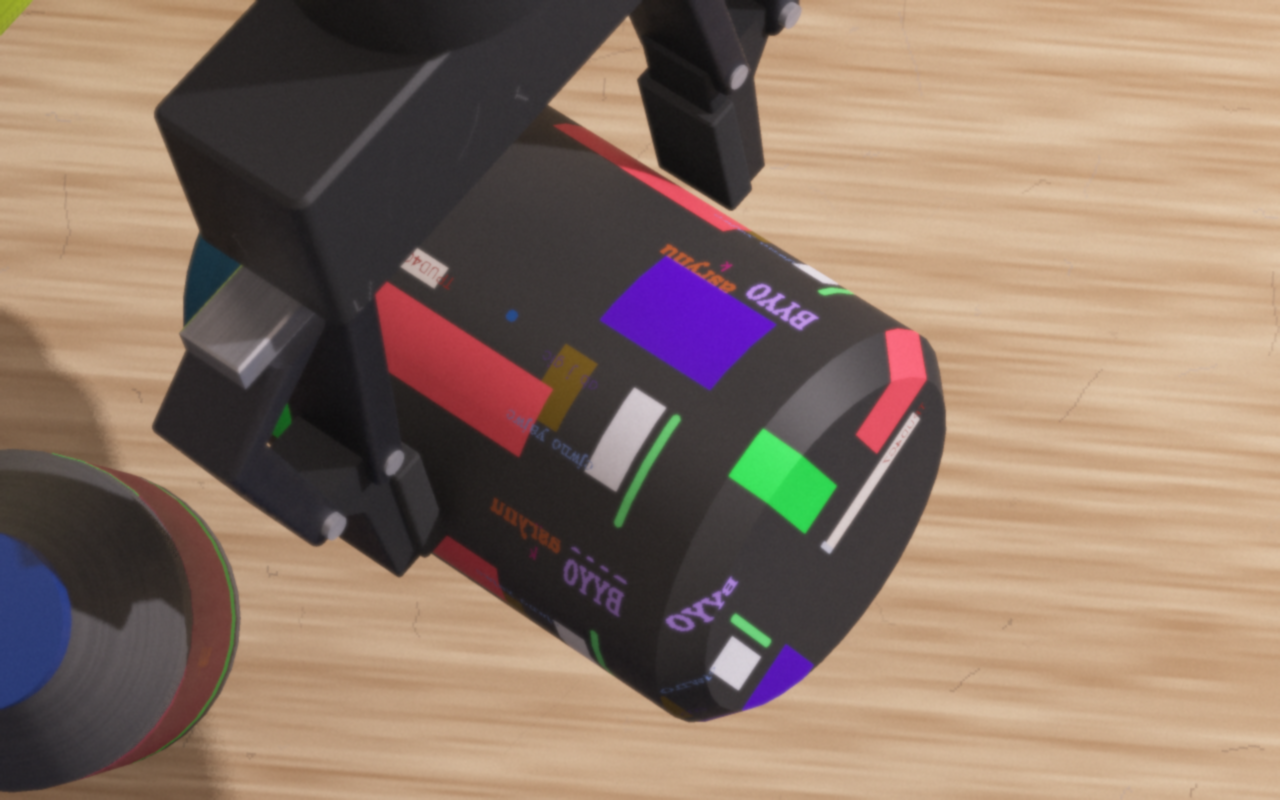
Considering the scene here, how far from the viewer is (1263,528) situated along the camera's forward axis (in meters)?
1.042

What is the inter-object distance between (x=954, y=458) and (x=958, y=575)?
2.3cm

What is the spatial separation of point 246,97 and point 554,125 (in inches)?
5.10

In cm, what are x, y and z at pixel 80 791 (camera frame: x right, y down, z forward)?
(-11.1, 7.7, 104.0)

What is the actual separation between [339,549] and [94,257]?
7.6 centimetres

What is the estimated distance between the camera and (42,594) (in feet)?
2.806

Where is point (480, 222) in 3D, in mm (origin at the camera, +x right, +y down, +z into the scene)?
(-27, -31, 905)

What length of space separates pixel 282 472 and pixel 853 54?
23.6 centimetres

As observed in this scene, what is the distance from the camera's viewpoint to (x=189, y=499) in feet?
3.418

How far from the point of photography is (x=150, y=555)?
0.906m

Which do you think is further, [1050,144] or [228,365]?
[1050,144]

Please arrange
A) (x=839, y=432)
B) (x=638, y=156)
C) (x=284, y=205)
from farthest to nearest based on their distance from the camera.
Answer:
(x=638, y=156)
(x=839, y=432)
(x=284, y=205)

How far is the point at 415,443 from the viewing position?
2.970ft

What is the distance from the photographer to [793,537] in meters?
0.895

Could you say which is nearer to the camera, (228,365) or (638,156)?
(228,365)

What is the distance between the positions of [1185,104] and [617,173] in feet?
0.561

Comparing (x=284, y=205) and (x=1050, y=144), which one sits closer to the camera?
(x=284, y=205)

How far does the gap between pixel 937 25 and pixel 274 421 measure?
252mm

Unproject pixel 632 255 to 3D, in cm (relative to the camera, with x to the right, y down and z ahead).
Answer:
(-0.1, -2.5, 89.9)

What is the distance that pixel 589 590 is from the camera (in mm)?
892

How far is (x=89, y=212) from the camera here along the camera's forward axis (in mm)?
1044

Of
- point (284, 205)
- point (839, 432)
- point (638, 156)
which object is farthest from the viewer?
point (638, 156)

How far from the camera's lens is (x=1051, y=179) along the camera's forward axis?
1044 millimetres
